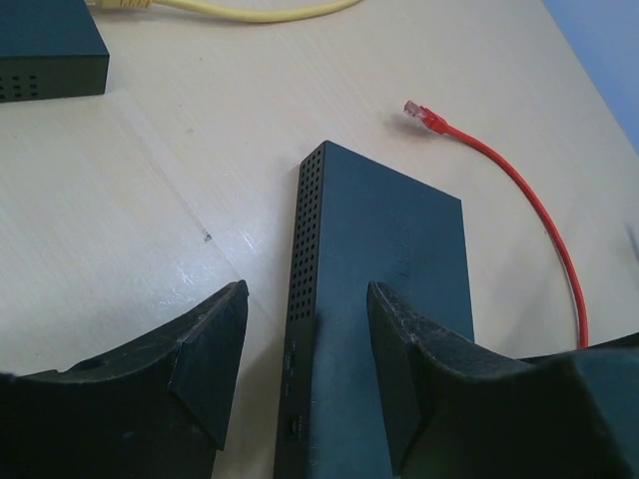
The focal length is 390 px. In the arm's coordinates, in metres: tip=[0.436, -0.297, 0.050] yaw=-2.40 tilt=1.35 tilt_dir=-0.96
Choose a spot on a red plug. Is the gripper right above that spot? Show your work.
Red plug: at (433, 122)
Going straight down, the gripper lands at: (271, 307)
Gap right in the image: about 0.100 m
Gap up in the image: about 0.136 m
Image right, in the arm's axes = (cos(yaw), sin(yaw)) = (cos(-2.40), sin(-2.40)) = (-0.737, -0.675)
Image up, in the arm's axes = (-sin(yaw), cos(yaw)) = (0.675, -0.737)
Move = gap right * image right + gap up * image up = 0.100 * (-0.737, -0.675) + 0.136 * (0.675, -0.737) = (0.018, -0.168) m
Goal = tip + move = (0.436, -0.297) + (0.018, -0.168) = (0.454, -0.465) m
Length of the move = sqrt(0.018^2 + (-0.168)^2) = 0.169 m
Lined up (within 0.02 m)? 0.169 >= 0.02, so no
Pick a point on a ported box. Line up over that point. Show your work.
Ported box: at (54, 54)
Going straight down, the gripper lands at: (271, 307)
Gap right in the image: about -0.100 m
Gap up in the image: about 0.069 m
Image right, in the arm's axes = (cos(yaw), sin(yaw)) = (cos(-2.40), sin(-2.40)) = (-0.737, -0.675)
Image up, in the arm's axes = (-sin(yaw), cos(yaw)) = (0.675, -0.737)
Move = gap right * image right + gap up * image up = -0.100 * (-0.737, -0.675) + 0.069 * (0.675, -0.737) = (0.120, 0.017) m
Goal = tip + move = (0.436, -0.297) + (0.120, 0.017) = (0.556, -0.280) m
Length of the move = sqrt(0.120^2 + 0.017^2) = 0.121 m
Lined up before moving (within 0.02 m)? 0.121 >= 0.02, so no
